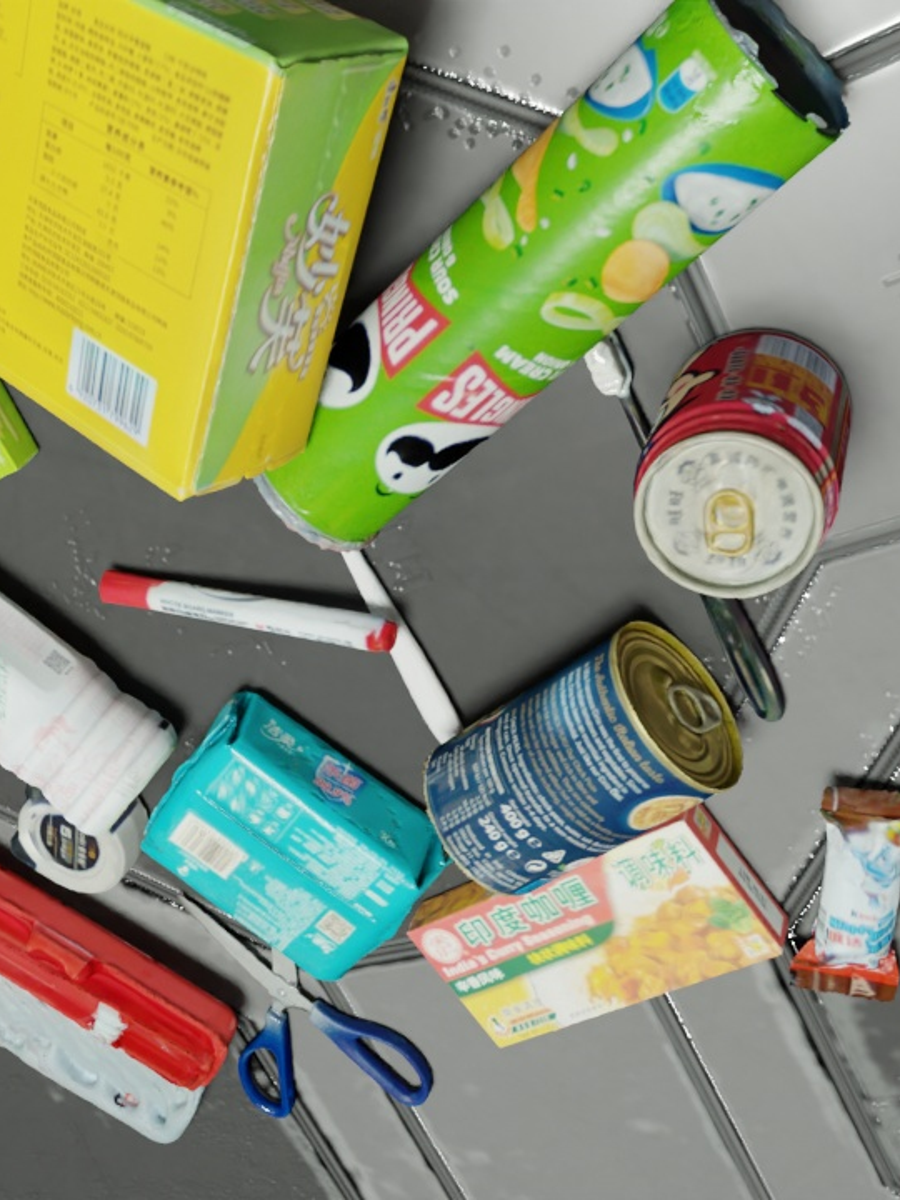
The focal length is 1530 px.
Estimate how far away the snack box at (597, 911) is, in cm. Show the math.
Edge pixels: (441, 978), (757, 873)
Physical size across the line of sight ≈ 15.2 cm
Size in the image = √((757 − 441)² + (978 − 873)²) = 333 px
Distance = focal length × physical size / size in the image = 1530 × 15.2 / 333 = 69.8 cm
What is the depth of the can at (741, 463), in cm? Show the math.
Edge pixels: (741, 329), (741, 599)
Physical size across the line of sight ≈ 9.4 cm
Size in the image = 599 − 329 = 270 px
Distance = focal length × physical size / size in the image = 1530 × 9.4 / 270 = 53.3 cm
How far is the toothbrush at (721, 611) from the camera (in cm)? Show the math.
Edge pixels: (600, 342), (776, 720)
Physical size across the line of sight ≈ 16.3 cm
Size in the image = √((776 − 600)² + (720 − 342)²) = 417 px
Distance = focal length × physical size / size in the image = 1530 × 16.3 / 417 = 59.8 cm
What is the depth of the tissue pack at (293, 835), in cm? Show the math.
Edge pixels: (178, 766), (403, 926)
Physical size across the line of sight ≈ 13.1 cm
Size in the image = √((403 − 178)² + (926 − 766)²) = 276 px
Distance = focal length × physical size / size in the image = 1530 × 13.1 / 276 = 72.6 cm
